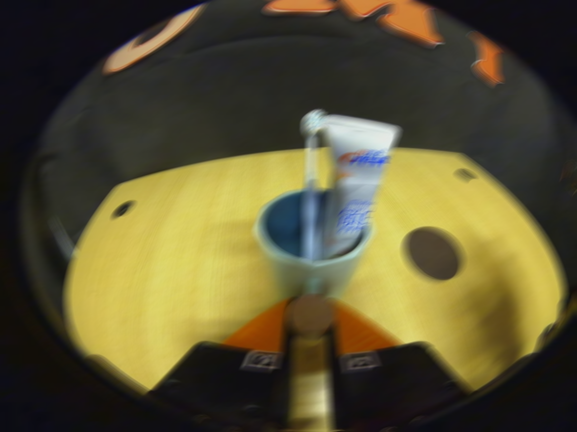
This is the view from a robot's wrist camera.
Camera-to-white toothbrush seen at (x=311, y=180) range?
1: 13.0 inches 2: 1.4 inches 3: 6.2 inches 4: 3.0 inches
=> 3
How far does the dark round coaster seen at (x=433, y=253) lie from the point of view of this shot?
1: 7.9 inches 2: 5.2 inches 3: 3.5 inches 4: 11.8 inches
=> 1
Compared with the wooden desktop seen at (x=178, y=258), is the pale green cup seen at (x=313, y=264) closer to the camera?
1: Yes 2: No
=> 1
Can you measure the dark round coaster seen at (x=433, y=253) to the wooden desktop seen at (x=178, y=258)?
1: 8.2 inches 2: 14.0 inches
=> 2
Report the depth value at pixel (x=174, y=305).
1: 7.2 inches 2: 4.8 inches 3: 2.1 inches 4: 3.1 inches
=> 1
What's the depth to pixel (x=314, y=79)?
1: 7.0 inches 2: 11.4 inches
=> 2
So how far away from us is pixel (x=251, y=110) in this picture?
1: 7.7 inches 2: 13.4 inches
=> 2
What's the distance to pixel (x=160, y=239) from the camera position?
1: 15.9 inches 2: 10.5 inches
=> 2
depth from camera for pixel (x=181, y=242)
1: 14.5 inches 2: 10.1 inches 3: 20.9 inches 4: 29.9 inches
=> 2
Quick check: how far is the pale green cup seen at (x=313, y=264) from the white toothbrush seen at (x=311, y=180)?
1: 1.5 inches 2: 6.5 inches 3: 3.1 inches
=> 3
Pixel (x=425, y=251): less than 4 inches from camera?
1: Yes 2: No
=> 2
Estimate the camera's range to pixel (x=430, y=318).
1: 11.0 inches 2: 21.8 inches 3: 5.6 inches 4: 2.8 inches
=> 3
